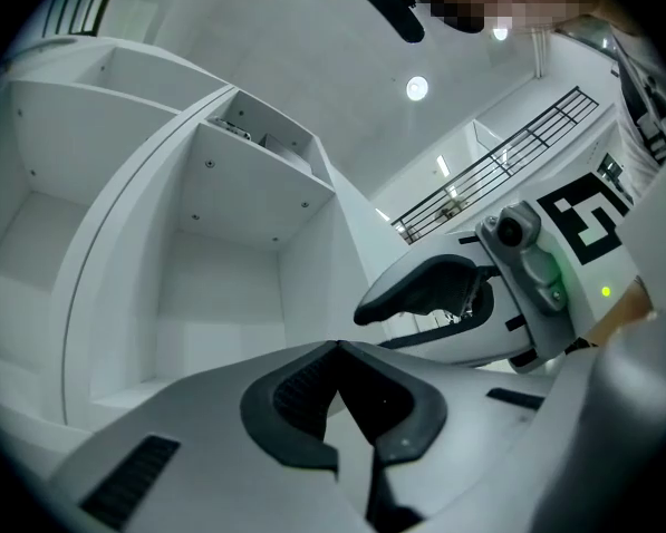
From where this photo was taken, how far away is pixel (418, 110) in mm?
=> 2000 mm
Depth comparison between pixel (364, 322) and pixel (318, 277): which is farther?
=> pixel (318, 277)
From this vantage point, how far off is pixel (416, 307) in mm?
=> 147 mm
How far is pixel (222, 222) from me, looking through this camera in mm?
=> 325 mm
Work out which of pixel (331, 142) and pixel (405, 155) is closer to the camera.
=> pixel (331, 142)
